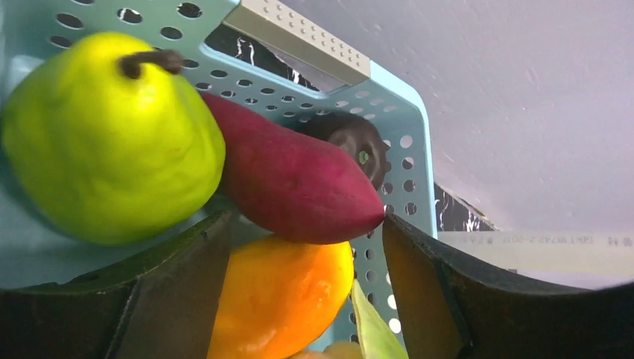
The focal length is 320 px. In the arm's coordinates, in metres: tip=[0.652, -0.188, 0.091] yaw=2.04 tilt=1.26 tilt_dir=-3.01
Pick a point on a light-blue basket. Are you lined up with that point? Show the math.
Light-blue basket: pixel (42, 257)
Going straight down, the gripper lands at: (306, 221)
Gap right in the image: about -0.085 m
Gap up in the image: about -0.017 m
Image right, in the arm's axes = (cos(yaw), sin(yaw)) = (cos(2.04), sin(2.04)) = (-0.452, 0.892)
Image up, in the arm's axes = (-sin(yaw), cos(yaw)) = (-0.892, -0.452)
Move = gap right * image right + gap up * image up = -0.085 * (-0.452, 0.892) + (-0.017) * (-0.892, -0.452) = (0.054, -0.068) m
New position = tip + move = (0.652, -0.188) + (0.054, -0.068) = (0.706, -0.256) m
Distance to move = sqrt(0.054^2 + (-0.068)^2) = 0.087 m
Lined up (within 0.02 m)? 0.087 >= 0.02, so no
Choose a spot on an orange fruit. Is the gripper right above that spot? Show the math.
Orange fruit: pixel (289, 278)
Going straight down, the gripper lands at: (306, 221)
Gap right in the image: about -0.001 m
Gap up in the image: about -0.025 m
Image right, in the arm's axes = (cos(yaw), sin(yaw)) = (cos(2.04), sin(2.04)) = (-0.452, 0.892)
Image up, in the arm's axes = (-sin(yaw), cos(yaw)) = (-0.892, -0.452)
Move = gap right * image right + gap up * image up = -0.001 * (-0.452, 0.892) + (-0.025) * (-0.892, -0.452) = (0.023, 0.010) m
New position = tip + move = (0.652, -0.188) + (0.023, 0.010) = (0.675, -0.178) m
Distance to move = sqrt(0.023^2 + 0.010^2) = 0.025 m
Lined up (within 0.02 m)? 0.025 >= 0.02, so no
